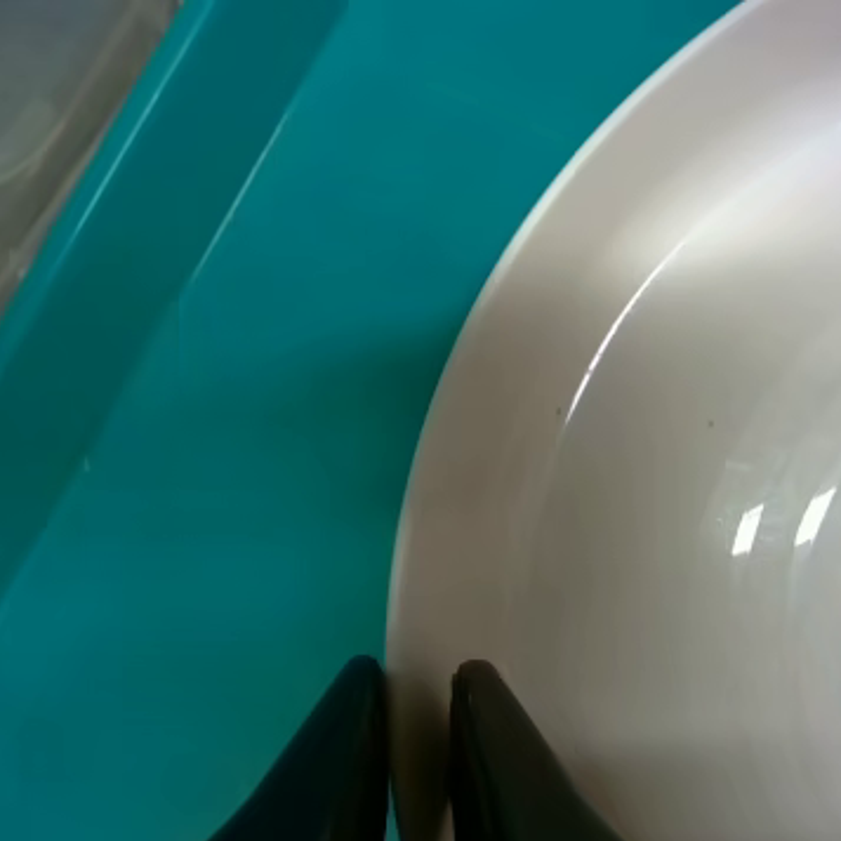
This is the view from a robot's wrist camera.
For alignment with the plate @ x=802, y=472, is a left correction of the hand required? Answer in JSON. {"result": false}
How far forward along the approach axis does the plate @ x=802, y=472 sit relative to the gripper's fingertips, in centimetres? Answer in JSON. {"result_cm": 1.2}
